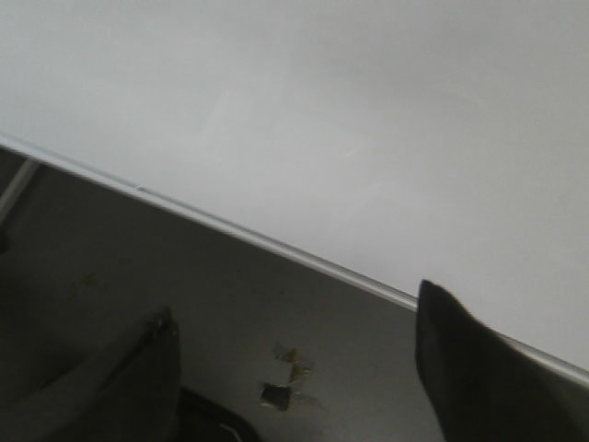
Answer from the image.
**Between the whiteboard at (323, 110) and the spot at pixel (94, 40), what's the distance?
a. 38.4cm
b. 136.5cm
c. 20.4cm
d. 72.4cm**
c.

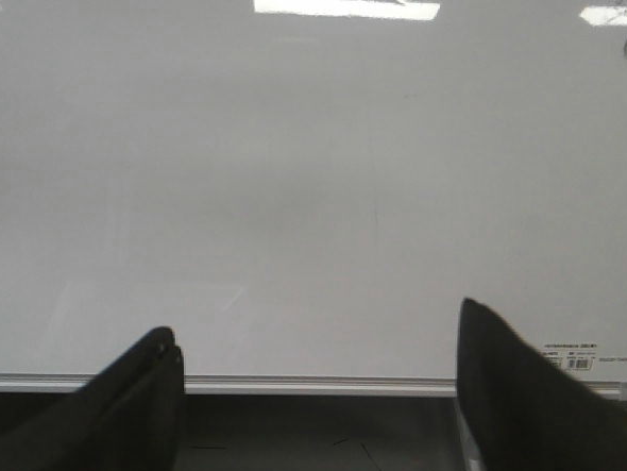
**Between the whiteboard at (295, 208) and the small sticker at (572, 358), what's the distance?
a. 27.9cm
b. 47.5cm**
a.

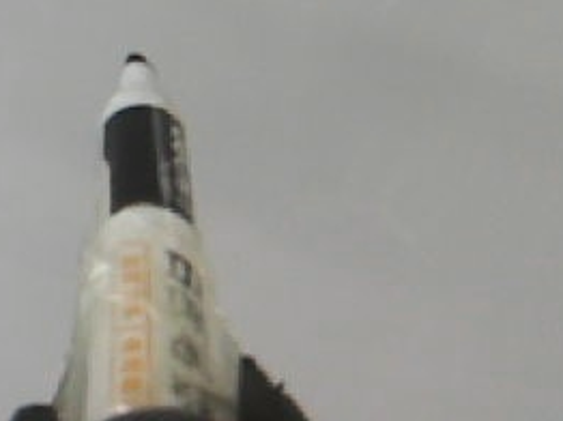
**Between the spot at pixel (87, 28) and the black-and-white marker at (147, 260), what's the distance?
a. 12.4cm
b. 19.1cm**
b.

